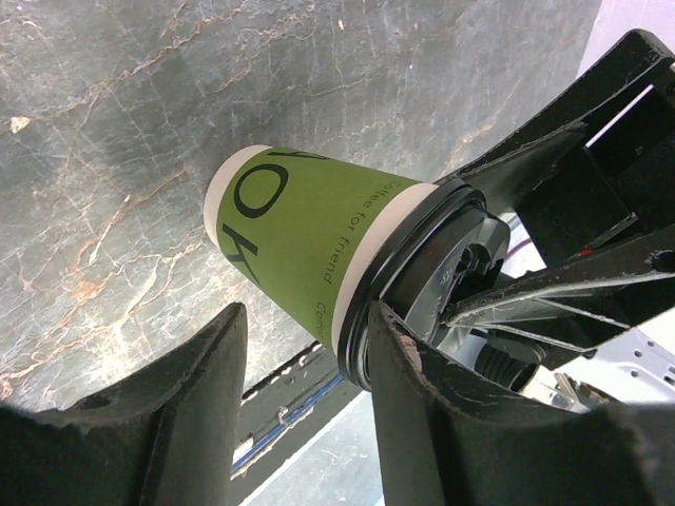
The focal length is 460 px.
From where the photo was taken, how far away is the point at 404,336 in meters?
0.110

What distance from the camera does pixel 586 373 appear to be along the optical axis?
0.421 metres

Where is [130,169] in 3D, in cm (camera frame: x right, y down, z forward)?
(-8.5, -3.4, 18.1)

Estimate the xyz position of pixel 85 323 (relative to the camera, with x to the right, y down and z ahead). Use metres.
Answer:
(-0.111, 0.031, 0.194)

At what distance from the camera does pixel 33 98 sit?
144mm

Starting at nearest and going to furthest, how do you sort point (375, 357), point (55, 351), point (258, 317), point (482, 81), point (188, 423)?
point (188, 423)
point (375, 357)
point (55, 351)
point (258, 317)
point (482, 81)

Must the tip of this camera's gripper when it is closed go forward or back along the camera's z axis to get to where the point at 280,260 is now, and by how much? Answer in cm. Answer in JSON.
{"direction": "forward", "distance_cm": 2.7}

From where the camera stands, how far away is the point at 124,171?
17.9cm

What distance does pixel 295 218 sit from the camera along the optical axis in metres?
0.173

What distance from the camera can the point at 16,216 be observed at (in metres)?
0.155

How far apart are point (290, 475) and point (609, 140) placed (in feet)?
1.229

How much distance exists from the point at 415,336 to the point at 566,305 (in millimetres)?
114

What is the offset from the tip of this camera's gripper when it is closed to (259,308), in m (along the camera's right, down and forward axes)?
(-0.038, 0.016, 0.138)

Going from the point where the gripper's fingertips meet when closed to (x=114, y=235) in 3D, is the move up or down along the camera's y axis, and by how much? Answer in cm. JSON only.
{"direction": "up", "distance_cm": 2.6}

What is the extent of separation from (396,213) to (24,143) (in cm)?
12.8

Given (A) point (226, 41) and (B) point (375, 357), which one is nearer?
(B) point (375, 357)

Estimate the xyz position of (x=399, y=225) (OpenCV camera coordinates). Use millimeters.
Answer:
(20, -9, 151)

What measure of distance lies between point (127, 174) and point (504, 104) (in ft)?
1.261

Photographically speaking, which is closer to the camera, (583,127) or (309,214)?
(309,214)

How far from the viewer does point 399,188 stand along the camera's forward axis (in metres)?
0.164

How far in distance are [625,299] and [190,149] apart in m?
0.202

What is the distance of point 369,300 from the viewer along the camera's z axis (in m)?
0.149

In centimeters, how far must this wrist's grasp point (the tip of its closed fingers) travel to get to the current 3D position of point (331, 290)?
1.3

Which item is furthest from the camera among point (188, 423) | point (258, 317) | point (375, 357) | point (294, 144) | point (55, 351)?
point (258, 317)

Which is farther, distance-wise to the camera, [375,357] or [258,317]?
[258,317]

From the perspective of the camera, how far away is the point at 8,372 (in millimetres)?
176

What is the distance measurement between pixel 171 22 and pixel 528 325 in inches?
7.75
